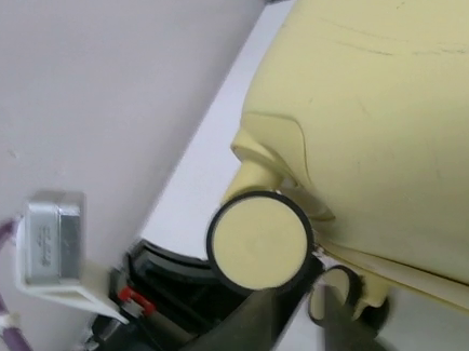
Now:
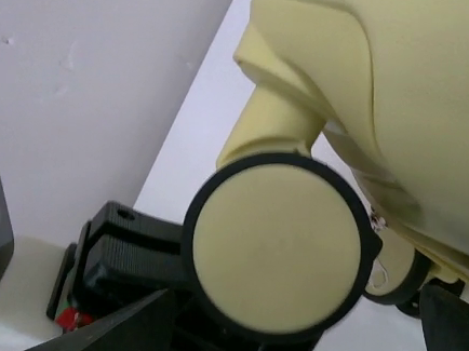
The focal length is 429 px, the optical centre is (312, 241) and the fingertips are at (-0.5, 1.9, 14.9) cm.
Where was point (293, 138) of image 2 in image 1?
[266, 186]
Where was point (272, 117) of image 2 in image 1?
[254, 175]
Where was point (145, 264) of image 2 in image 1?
[171, 266]
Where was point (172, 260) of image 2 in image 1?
[185, 268]
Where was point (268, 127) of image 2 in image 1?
[252, 181]
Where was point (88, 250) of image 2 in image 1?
[133, 260]
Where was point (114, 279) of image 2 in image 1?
[155, 270]
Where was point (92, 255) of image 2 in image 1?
[139, 261]
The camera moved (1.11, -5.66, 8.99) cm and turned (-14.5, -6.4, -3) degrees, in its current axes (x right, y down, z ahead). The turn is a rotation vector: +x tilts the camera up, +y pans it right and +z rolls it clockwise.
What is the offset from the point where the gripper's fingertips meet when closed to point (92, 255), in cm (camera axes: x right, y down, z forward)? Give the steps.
In image 1: (139, 261)
Lens distortion: small
Without the rotation = (139, 261) rotated by (14.5, 6.4, 3) degrees = (192, 145)
Disparity in y = 145 - 255 = -110 px
Pixels from centre = 145 - 241 = -96 px
Depth = (focal length * move down - pixels from centre * move ahead) / disparity = (429 * (-5.66) - (-96) * 8.99) / (-110) = (-2428.14 - (-863.04)) / (-110) = -1565.1 / (-110) = 14.2 cm
Right of the camera = (x - centre x) * depth / focal length = (92 - 312) * 14.2 / 429 = -7.3 cm
Down from the camera = (y - centre y) * depth / focal length = (255 - 241) * 14.2 / 429 = 0.5 cm
From the fingertips = (right, down, depth) - fingertips = (-7.3, 0.5, 14.2) - (-0.5, 1.9, 14.9) = (-6.8, -1.4, -0.7) cm
Between the fingers? no
